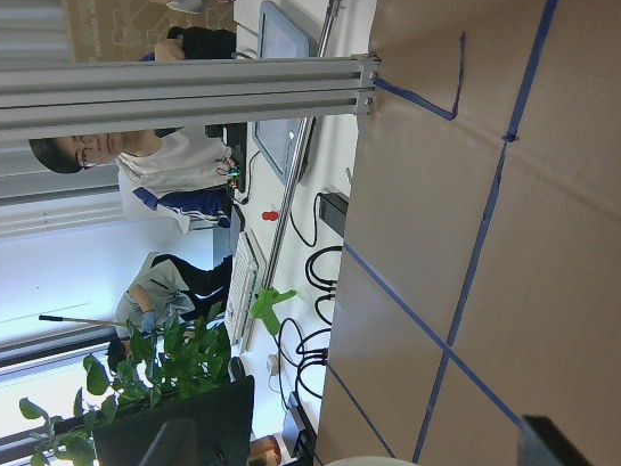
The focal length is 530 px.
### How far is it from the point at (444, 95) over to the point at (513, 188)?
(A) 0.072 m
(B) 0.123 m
B

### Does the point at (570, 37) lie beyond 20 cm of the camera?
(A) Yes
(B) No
A

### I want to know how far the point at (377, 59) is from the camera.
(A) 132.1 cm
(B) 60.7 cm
B

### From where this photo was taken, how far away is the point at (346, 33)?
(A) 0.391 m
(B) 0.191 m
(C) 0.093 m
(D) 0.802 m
D

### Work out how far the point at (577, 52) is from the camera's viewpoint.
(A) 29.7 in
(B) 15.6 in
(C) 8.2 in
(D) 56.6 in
B

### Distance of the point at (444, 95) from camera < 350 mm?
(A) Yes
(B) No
B

